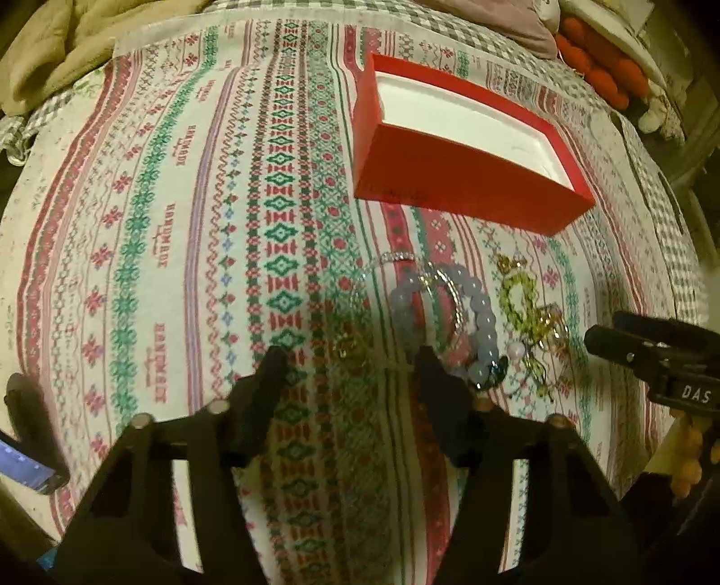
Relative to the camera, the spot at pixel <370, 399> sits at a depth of 12.5cm.
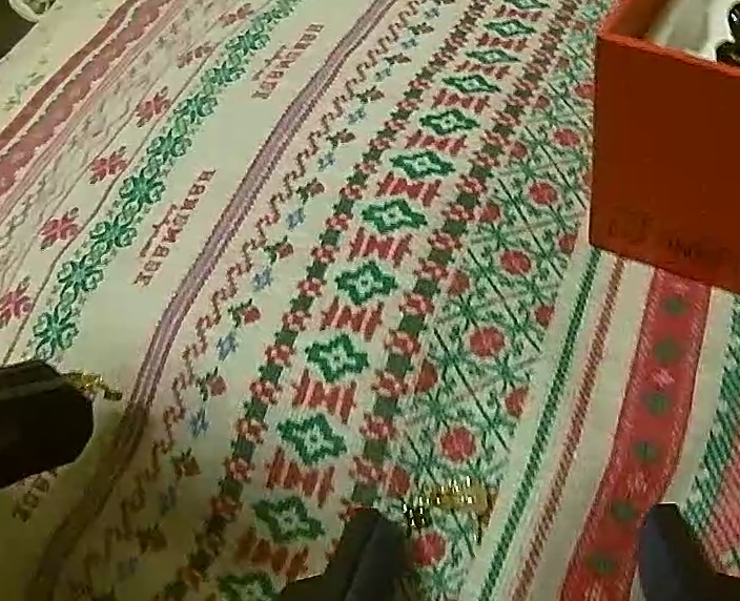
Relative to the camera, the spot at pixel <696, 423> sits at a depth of 11.3cm.
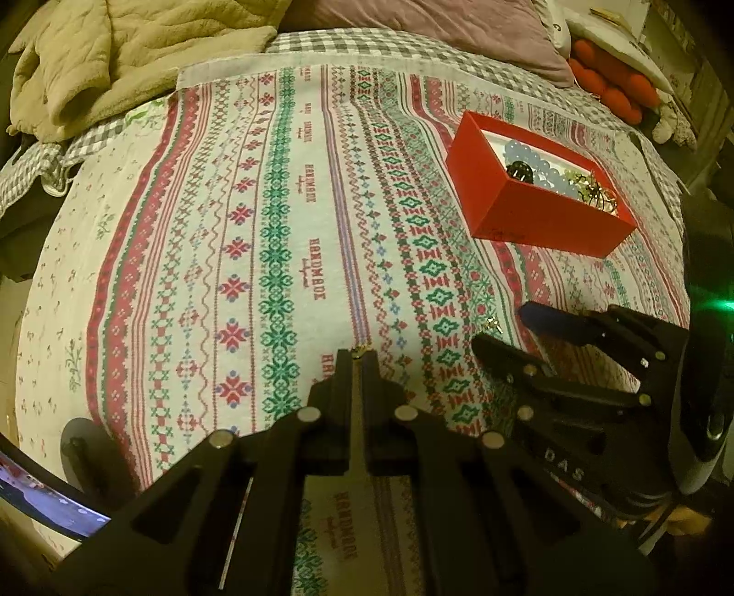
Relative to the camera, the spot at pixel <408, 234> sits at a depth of 17.4cm.
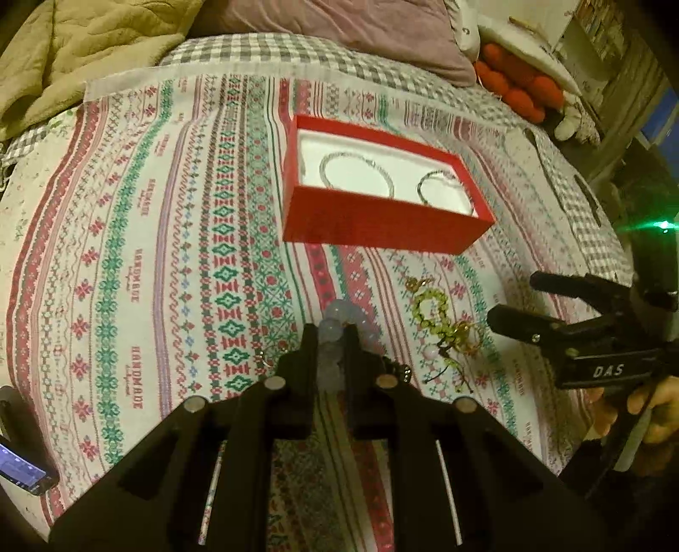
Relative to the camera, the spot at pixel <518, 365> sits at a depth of 19.4cm.
